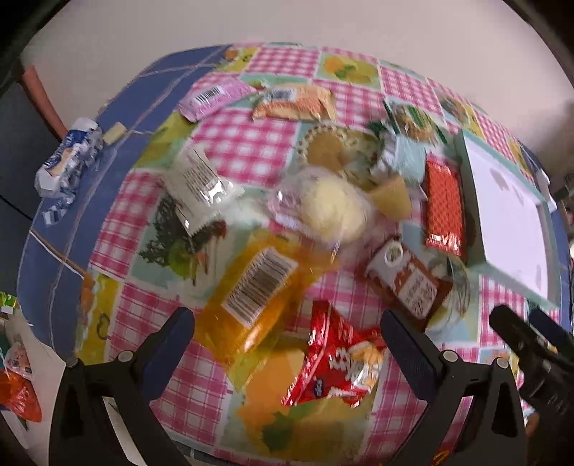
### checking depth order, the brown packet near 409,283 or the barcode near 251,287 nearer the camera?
barcode

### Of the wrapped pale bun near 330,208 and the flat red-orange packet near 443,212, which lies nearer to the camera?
wrapped pale bun

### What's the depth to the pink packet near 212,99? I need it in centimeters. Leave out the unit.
22.4

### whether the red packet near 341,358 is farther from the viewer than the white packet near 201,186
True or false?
false

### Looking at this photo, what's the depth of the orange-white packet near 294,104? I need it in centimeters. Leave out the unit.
21.5

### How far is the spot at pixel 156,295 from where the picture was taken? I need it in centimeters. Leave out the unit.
17.1

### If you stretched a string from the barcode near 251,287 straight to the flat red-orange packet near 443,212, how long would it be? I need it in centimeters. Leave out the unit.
21.4

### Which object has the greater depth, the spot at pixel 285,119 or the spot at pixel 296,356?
spot at pixel 285,119

